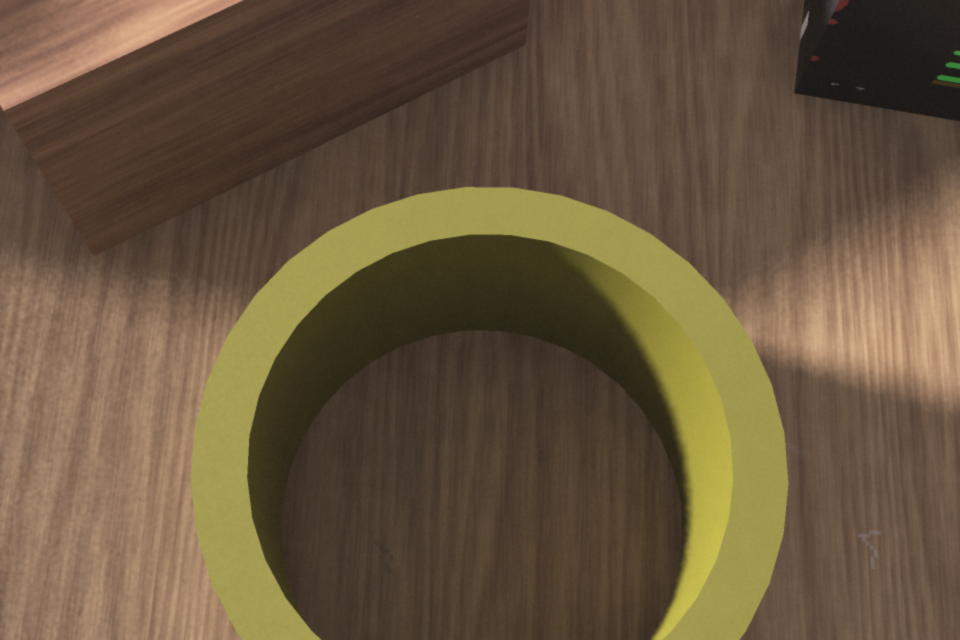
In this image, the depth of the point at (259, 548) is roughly 0.210 metres.
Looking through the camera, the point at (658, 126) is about 0.290 metres away.
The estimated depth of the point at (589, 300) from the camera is 0.244 metres.
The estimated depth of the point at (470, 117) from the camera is 0.290 metres.
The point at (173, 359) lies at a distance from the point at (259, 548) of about 0.071 metres.
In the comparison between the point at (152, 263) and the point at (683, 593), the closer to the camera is the point at (683, 593).
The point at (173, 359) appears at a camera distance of 0.270 metres.
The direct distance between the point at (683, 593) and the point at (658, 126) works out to 0.103 metres.
